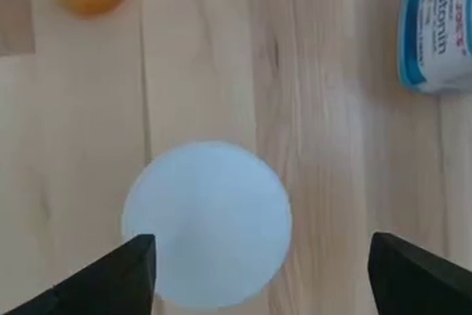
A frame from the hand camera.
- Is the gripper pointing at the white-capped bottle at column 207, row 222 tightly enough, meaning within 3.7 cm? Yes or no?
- Yes
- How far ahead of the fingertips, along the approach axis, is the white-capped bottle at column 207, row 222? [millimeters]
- Around 8 mm to go.
